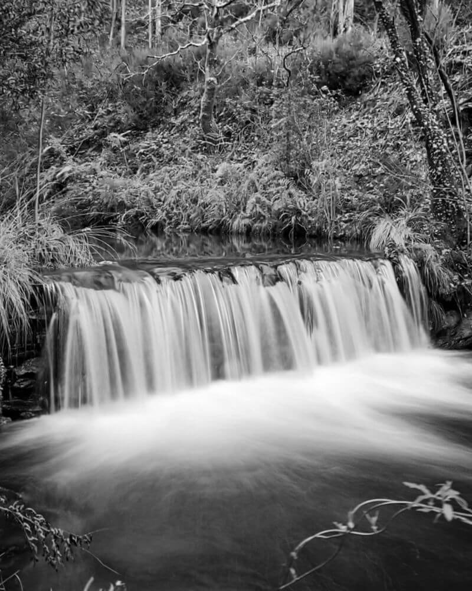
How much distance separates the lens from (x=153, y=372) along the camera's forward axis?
481 cm

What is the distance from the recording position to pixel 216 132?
13.5 m

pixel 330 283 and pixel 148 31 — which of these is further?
pixel 148 31

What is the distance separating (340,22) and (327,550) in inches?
641

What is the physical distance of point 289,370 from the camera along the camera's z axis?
548 cm

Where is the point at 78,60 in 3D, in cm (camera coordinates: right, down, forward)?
(-171, -255, 529)

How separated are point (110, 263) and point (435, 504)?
15.0ft

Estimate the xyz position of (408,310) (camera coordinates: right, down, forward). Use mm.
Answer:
(2271, 198, 6418)

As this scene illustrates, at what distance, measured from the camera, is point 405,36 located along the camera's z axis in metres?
11.2

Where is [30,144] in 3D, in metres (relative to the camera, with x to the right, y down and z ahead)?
(-4.64, -3.41, 11.02)

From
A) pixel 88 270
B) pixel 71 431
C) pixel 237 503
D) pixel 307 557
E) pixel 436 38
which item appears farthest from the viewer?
pixel 436 38

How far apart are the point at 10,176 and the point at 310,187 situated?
19.0 ft

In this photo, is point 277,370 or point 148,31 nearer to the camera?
point 277,370

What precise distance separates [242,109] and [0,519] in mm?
12385

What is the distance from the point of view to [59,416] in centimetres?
426

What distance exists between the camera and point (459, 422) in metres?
4.20

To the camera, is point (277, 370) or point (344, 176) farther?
point (344, 176)

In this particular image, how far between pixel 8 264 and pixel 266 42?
14.7 meters

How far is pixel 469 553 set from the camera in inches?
95.3

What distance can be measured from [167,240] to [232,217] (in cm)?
160

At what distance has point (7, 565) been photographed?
93.4 inches

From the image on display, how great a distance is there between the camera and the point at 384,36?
13398 mm

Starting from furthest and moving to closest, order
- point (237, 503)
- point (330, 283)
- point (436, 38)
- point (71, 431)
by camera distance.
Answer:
point (436, 38) > point (330, 283) > point (71, 431) > point (237, 503)
